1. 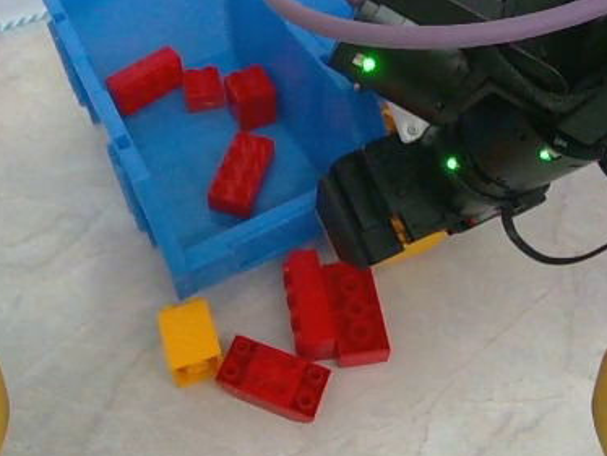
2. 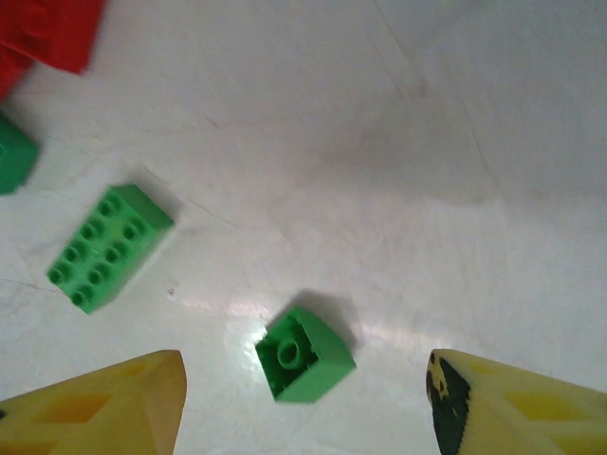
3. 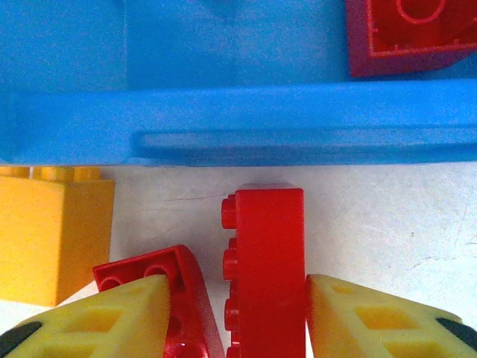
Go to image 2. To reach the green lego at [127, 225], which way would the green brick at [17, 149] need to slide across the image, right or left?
right
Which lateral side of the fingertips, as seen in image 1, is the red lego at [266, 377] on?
left
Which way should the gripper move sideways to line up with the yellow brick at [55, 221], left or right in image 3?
left
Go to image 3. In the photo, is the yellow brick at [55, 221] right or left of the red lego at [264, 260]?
left
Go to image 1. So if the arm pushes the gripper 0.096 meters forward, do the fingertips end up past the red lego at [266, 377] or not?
nope
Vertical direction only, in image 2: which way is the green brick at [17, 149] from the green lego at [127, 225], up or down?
up
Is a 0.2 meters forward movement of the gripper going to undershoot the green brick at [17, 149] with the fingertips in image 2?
nope
